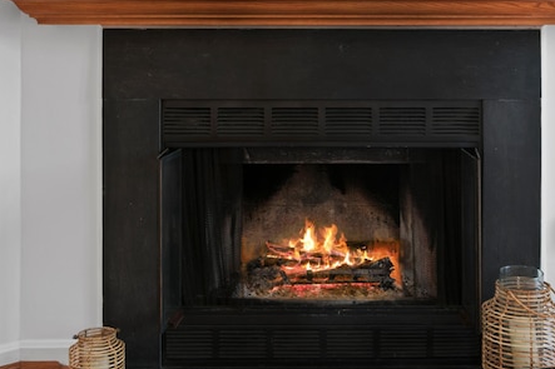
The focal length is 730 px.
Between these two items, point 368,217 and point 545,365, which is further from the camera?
point 368,217

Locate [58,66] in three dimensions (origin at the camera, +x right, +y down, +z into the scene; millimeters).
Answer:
(-702, -377, 2378)

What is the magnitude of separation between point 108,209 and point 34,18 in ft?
2.07

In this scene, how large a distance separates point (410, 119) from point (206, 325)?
94 cm

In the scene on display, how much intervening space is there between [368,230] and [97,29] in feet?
3.77

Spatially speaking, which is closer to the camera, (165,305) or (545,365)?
(545,365)

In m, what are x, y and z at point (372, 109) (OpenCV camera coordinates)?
(0.30, -0.24, 2.30)

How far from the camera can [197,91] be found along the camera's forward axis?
91.3 inches

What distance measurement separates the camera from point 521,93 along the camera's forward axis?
2.30 metres

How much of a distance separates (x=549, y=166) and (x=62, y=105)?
159 centimetres

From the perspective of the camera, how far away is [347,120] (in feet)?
7.57

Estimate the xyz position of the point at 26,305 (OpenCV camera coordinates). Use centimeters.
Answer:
(-82, 40, 241)

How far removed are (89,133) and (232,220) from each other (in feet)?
1.88

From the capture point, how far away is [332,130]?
7.58ft

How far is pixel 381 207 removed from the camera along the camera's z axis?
8.51 ft

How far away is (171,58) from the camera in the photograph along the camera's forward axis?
2322 millimetres

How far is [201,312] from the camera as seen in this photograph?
2.49 m

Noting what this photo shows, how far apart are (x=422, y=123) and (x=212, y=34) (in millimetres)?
721

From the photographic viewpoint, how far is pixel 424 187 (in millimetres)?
2519

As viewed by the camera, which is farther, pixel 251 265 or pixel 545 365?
pixel 251 265

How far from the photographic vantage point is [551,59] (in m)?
2.32
